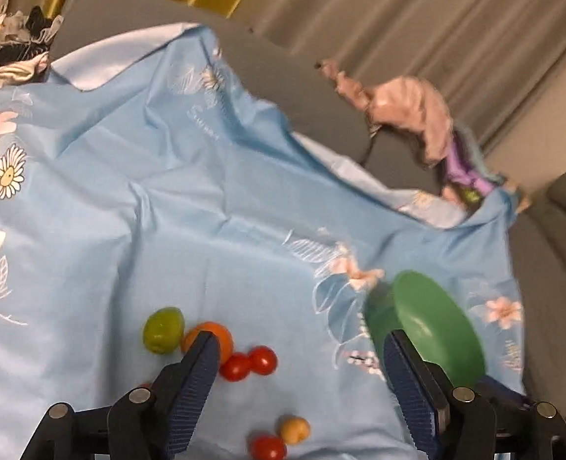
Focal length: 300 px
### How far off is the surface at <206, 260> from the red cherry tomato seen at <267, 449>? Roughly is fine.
8 inches

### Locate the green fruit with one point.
<163, 330>

